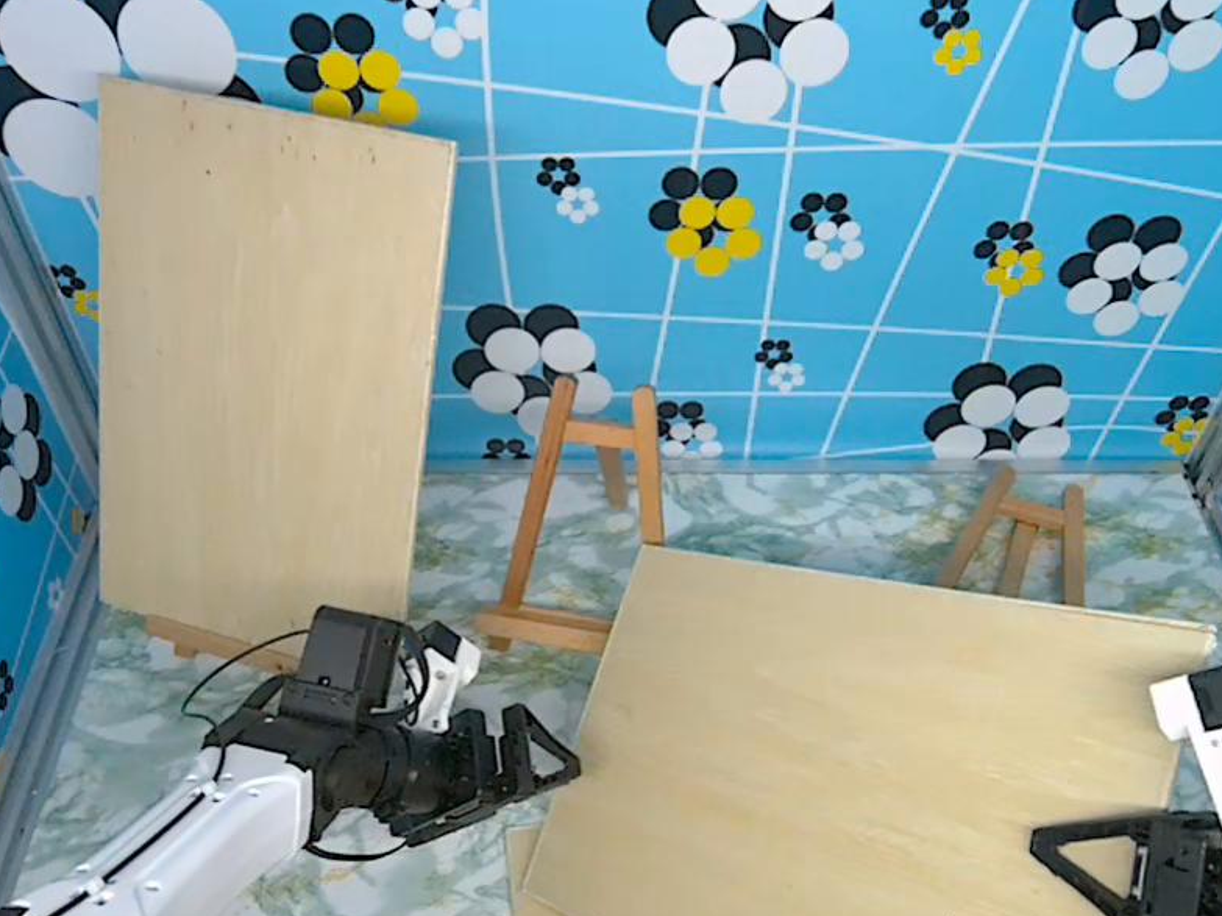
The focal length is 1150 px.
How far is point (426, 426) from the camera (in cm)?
89.5
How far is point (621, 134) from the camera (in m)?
0.984
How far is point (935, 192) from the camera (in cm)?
103.4
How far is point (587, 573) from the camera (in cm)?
114.1
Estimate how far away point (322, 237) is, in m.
0.861
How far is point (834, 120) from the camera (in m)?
0.975
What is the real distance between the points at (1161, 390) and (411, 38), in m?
0.831
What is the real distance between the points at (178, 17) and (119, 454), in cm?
35.4
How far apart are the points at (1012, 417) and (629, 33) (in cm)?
58.6
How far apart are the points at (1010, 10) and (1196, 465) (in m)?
0.568
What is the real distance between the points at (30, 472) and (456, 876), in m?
0.590
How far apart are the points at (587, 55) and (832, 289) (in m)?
0.330
